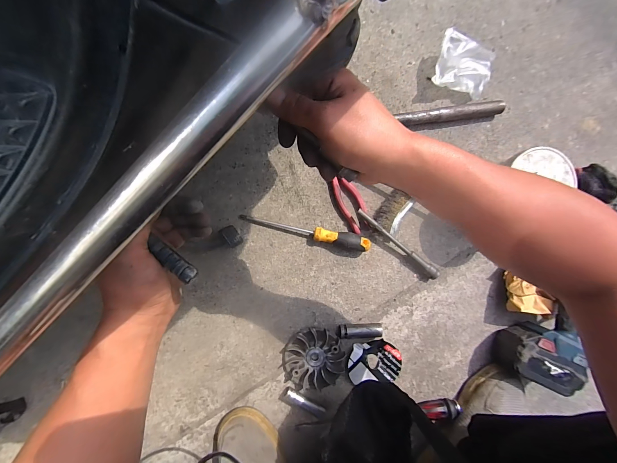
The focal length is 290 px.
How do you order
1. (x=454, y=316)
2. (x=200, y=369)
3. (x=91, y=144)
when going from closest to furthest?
(x=91, y=144) → (x=200, y=369) → (x=454, y=316)

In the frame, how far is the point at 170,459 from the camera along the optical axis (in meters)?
0.490

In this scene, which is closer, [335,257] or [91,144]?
[91,144]

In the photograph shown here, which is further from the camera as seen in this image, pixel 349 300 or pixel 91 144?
pixel 349 300

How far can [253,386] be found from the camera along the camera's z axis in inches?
20.30

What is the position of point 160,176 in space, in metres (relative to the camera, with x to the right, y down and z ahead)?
(-0.059, -0.022, 0.115)

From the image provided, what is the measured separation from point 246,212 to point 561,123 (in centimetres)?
67.6

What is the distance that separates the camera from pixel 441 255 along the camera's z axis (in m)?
0.566

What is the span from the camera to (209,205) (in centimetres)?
53.4

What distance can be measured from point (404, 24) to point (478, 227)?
1.774ft

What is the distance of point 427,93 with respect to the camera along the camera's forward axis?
59.3cm

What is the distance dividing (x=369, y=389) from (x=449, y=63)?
58.8 cm

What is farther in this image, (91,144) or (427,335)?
(427,335)

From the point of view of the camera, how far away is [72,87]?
0.091 m

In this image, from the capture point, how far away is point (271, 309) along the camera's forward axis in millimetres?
530

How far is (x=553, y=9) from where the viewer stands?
607mm

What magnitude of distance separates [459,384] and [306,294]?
0.340 metres

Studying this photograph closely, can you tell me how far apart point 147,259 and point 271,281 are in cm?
32.1

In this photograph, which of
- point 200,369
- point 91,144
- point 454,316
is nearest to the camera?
point 91,144

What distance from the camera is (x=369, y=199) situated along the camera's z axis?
56.2 centimetres

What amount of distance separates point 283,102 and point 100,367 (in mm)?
261

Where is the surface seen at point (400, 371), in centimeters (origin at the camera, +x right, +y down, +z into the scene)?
(17.1, 26.3, 53.9)

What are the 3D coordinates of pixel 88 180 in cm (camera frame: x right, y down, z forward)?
(-8.8, -2.1, 11.6)
